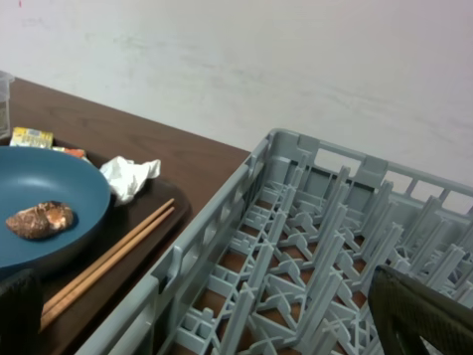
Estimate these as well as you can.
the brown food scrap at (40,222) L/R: left
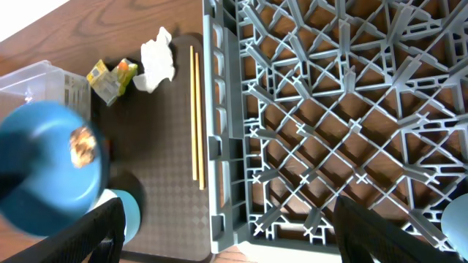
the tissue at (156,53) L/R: left
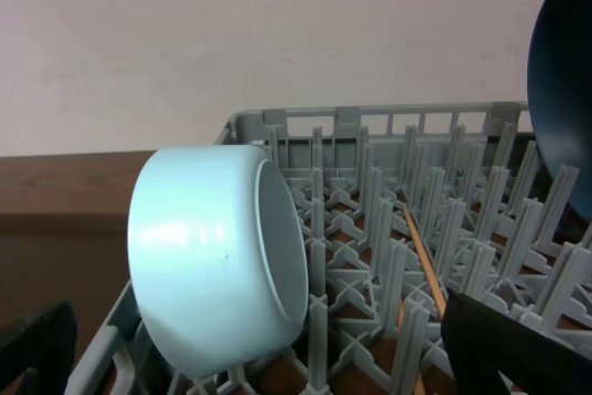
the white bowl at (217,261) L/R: left
